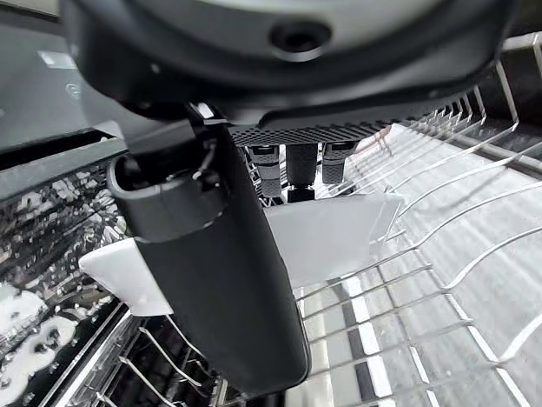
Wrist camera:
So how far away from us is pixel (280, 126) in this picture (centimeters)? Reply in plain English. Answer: In camera coordinates, pixel (280, 126) has a depth of 6.5 cm.
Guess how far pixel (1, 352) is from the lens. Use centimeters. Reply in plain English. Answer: Seen from the camera, pixel (1, 352) lies at a depth of 13.3 cm.
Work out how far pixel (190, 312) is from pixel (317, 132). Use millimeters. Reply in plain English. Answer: The direct distance between pixel (190, 312) and pixel (317, 132) works out to 63 mm.
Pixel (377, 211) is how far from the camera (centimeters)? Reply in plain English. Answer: From the viewpoint of this photo, pixel (377, 211) is 11.5 cm away.
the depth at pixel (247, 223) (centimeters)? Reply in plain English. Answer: Pixel (247, 223) sits 6.7 cm from the camera.
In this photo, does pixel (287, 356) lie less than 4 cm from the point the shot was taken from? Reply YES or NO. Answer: NO
